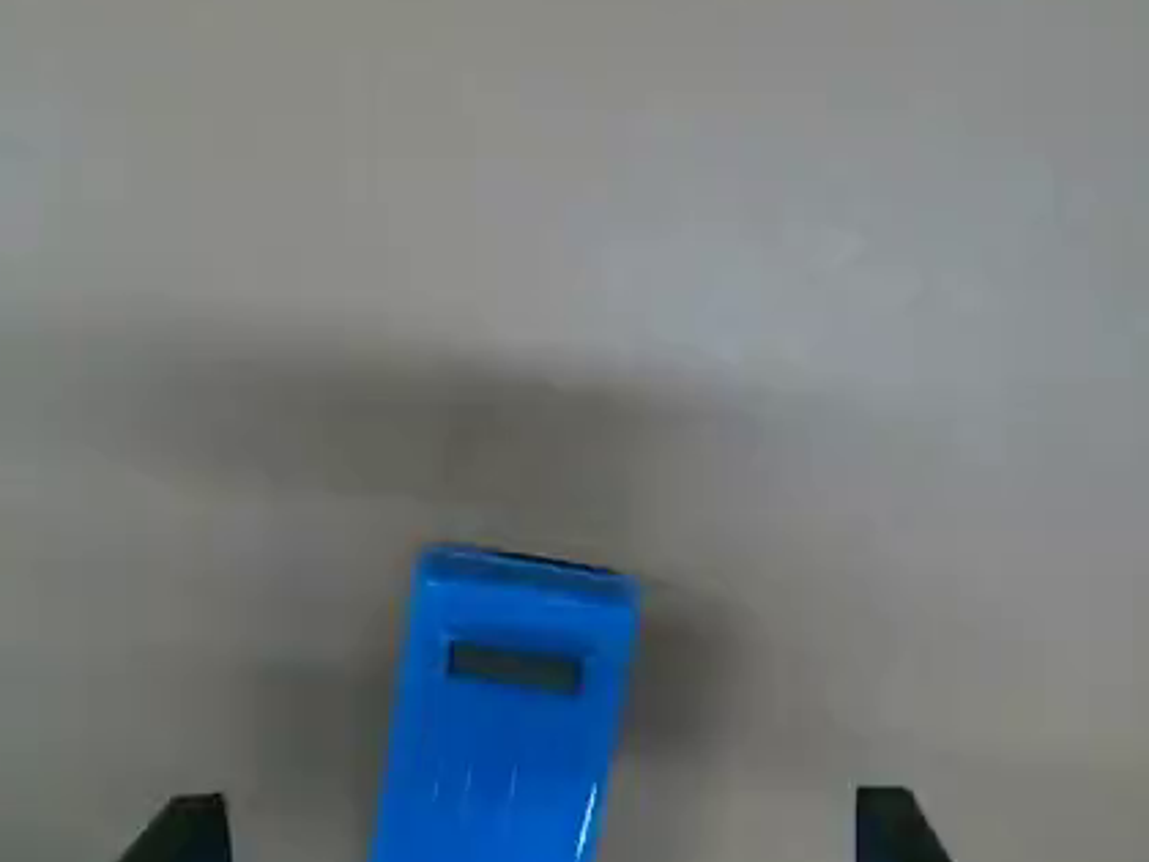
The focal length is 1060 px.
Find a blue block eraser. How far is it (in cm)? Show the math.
Position in the image: (518, 641)
Edges: (384, 776), (600, 810)
Apparent size = √((600 − 384)² + (810 − 776)²) = 219 px
Actual size ≈ 4.9 cm
Depth = focal length × actual size / apparent size = 1060 × 4.9 / 219 = 23.7 cm
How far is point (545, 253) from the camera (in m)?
0.264
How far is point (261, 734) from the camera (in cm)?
27.3
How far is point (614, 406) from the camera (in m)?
0.266
